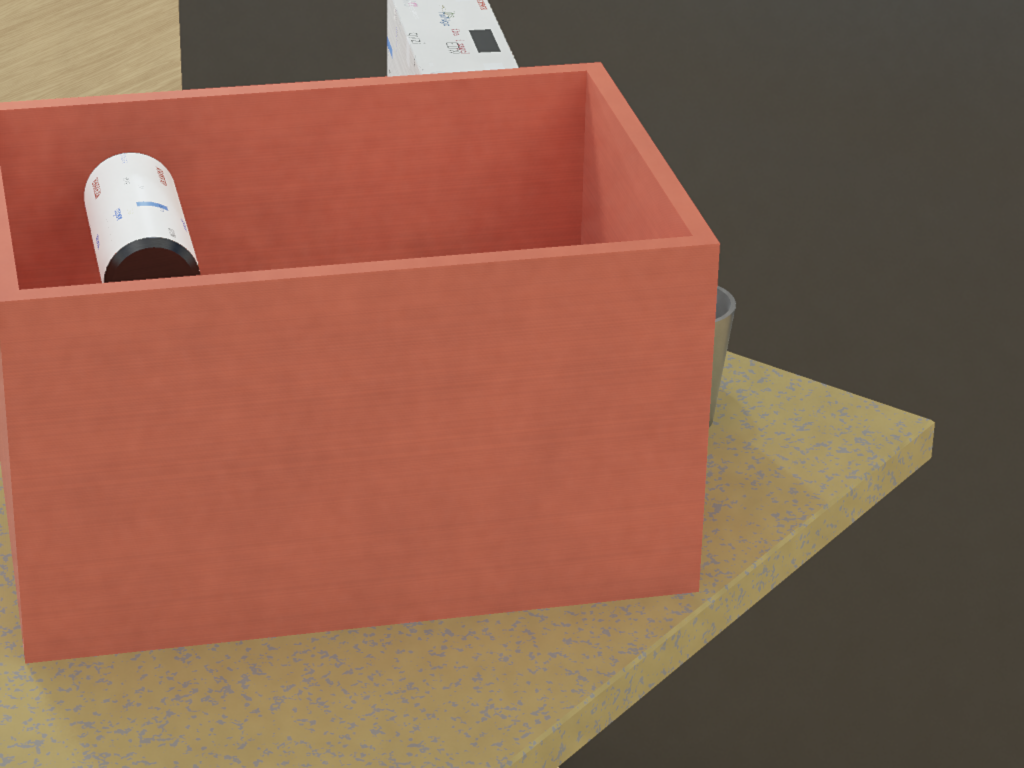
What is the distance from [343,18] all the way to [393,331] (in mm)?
980

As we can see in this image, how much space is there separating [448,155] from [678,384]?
26.3 cm

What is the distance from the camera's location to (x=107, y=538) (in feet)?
4.917

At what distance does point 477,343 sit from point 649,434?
118mm

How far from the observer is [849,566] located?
231.0cm

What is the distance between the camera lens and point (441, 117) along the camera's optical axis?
169.9 centimetres

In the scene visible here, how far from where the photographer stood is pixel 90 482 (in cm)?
148.0

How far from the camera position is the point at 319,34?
2.435 m

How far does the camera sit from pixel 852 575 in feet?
7.584

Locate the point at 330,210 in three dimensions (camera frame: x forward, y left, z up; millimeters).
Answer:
(1712, 111, 106)

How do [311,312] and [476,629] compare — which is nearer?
[311,312]

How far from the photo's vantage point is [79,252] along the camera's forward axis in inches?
66.50

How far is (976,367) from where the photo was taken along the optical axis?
2159 millimetres

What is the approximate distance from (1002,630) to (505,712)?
2.779ft

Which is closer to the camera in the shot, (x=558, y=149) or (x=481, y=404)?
(x=481, y=404)

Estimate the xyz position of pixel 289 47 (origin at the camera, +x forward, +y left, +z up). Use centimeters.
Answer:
(246.2, 19.5, 29.5)

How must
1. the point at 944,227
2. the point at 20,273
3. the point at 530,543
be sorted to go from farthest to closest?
the point at 944,227
the point at 20,273
the point at 530,543
